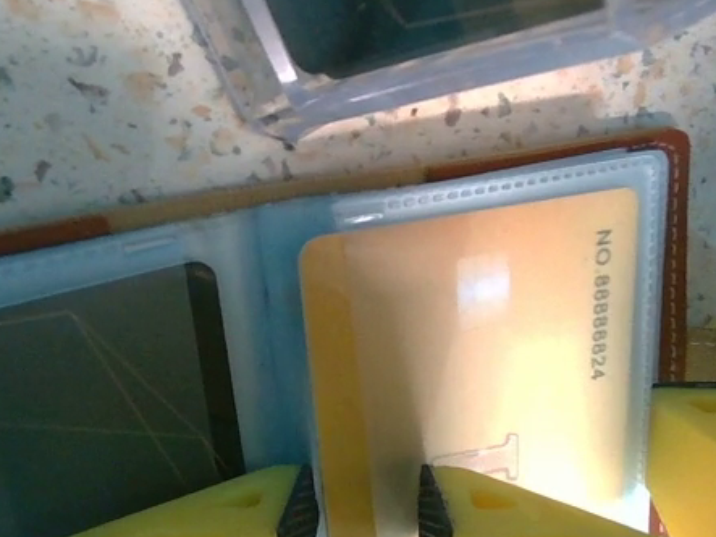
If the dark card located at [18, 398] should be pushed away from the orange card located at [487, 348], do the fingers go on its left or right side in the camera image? Right.
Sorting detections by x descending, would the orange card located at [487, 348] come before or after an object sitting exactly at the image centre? Before.
